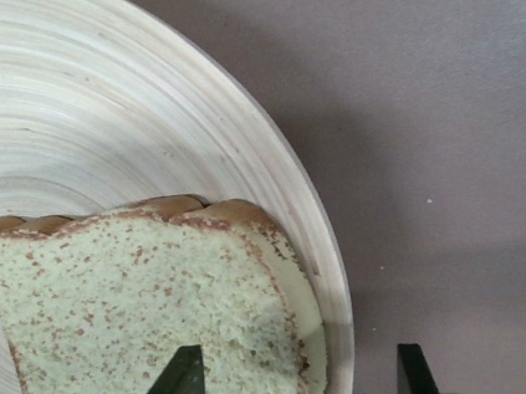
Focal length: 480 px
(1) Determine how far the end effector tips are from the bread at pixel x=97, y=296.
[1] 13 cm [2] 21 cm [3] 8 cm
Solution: 3
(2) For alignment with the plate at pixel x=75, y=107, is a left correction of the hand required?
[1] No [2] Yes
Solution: 2
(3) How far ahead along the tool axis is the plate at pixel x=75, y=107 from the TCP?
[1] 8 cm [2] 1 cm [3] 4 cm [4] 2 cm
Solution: 3
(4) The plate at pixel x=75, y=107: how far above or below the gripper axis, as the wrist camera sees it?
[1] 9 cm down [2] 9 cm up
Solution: 2
